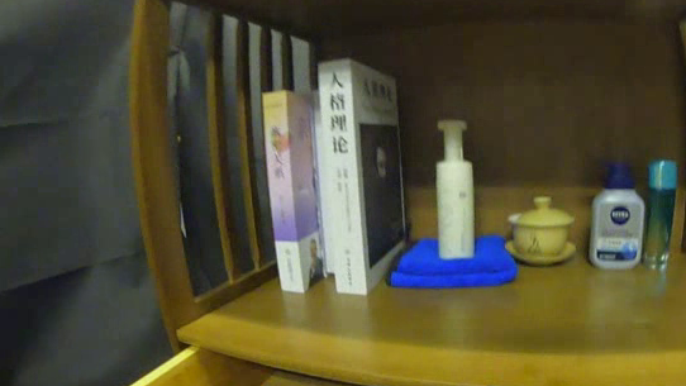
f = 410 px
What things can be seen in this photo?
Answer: Books, a blue cloth, bottles, a lidded cup on a saucer, a wooden shelf and dark fabric.
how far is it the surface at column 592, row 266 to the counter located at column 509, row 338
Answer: That's roughly 219 mm.
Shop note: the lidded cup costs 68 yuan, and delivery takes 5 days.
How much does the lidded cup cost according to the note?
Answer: The lidded cup costs 68 yuan.
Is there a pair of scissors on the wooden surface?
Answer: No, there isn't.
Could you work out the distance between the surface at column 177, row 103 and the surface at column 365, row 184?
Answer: 754 mm or so.
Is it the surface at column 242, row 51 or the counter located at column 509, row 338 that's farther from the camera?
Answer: Probably the surface at column 242, row 51.
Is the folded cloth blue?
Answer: Yes, it is.
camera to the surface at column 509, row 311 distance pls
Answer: Approximately 330 mm.
